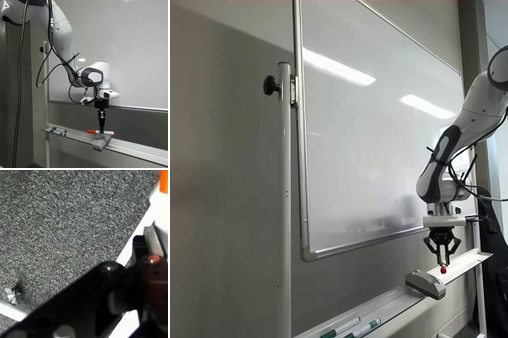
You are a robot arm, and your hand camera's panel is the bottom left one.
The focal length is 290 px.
Of the two, the point at 67,174 and the point at 7,320, which one is farther back?
Answer: The point at 7,320.
As seen in the photo, which lies farther from the camera: the point at 149,255 or the point at 82,186?
Answer: The point at 82,186.
How far apart are the point at 149,255 and the point at 67,174 in real space, point to point?
Answer: ~829 mm.
